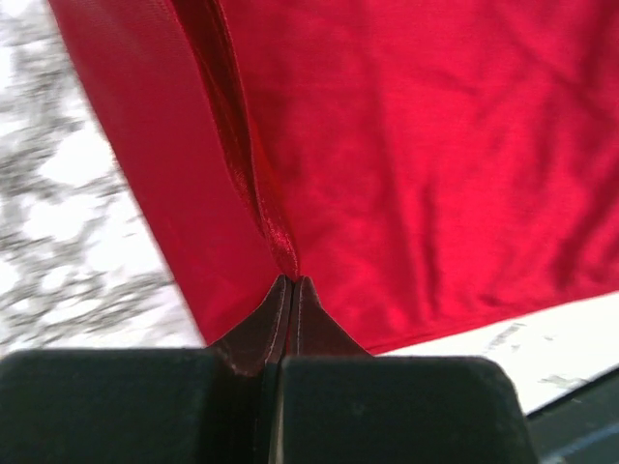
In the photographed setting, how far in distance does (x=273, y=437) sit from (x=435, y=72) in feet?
0.562

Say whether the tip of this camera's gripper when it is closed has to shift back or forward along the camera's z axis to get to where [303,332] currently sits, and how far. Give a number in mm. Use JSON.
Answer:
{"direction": "back", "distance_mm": 61}

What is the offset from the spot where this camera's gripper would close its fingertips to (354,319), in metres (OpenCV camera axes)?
(0.034, 0.035, 0.097)

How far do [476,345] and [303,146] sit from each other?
19.2 cm

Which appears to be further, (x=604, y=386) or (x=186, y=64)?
(x=604, y=386)

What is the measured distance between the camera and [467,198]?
0.691 feet

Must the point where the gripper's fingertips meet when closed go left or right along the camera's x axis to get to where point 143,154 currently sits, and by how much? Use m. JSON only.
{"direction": "left", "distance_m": 0.074}

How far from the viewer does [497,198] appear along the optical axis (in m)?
0.212

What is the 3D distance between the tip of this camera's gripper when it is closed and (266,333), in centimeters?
6.1

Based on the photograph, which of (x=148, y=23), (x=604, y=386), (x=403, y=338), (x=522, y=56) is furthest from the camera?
(x=604, y=386)

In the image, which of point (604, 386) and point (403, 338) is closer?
point (403, 338)

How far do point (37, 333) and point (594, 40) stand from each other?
339 millimetres

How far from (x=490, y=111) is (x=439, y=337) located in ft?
0.498

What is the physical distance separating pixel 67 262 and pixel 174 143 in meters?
0.095

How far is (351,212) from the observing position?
208 millimetres

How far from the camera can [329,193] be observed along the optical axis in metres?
0.202

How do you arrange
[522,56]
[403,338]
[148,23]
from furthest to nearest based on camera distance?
1. [403,338]
2. [522,56]
3. [148,23]

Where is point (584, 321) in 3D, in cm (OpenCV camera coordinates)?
(19.7, 6.1, 27.0)

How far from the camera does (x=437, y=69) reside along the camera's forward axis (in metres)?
0.176

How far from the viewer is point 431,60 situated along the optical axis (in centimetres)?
17.4

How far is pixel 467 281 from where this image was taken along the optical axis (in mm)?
240

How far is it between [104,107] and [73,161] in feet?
0.108

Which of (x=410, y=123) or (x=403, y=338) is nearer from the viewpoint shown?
(x=410, y=123)

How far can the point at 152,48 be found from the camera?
0.158 meters

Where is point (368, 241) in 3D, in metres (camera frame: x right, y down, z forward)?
(0.033, 0.003, 0.219)

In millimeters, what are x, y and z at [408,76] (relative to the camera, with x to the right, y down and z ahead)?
(45, -75, 176)

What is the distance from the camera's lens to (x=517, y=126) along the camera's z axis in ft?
0.632
